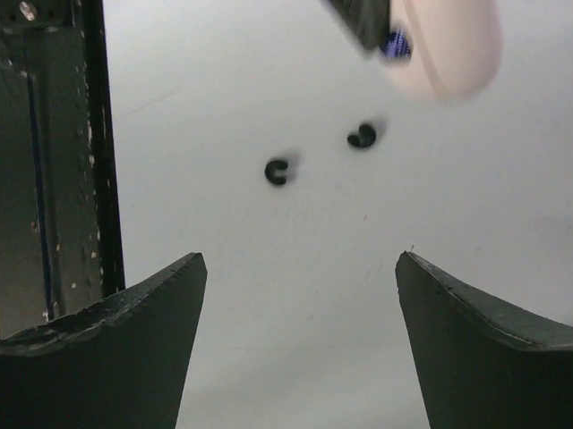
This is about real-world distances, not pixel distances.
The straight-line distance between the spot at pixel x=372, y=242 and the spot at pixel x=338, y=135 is one hundred six millimetres.
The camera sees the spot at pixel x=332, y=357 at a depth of three hundred seventy millimetres.
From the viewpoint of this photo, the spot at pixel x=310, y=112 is three hundred sixty-three millimetres away.
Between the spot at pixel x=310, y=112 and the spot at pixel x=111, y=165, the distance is two hundred seven millimetres.
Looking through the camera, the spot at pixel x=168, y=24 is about three hundred seventy-seven millimetres away.
